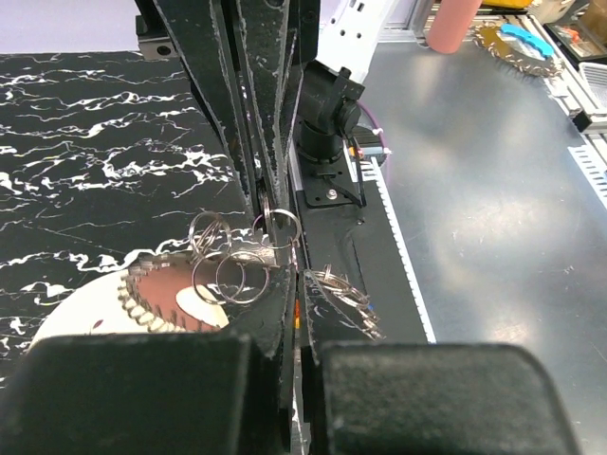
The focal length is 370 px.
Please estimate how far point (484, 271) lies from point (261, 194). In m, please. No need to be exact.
I'd say 0.43 m.
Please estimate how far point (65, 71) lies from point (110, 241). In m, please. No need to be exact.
I'd say 0.33 m.
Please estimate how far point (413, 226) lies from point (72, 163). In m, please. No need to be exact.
I'd say 0.48 m.
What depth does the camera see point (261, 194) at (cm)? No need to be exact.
Approximately 14 cm.
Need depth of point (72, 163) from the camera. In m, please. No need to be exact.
Point (72, 163) sits about 0.50 m away.
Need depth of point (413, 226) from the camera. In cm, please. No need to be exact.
The camera is 51 cm from point (413, 226).
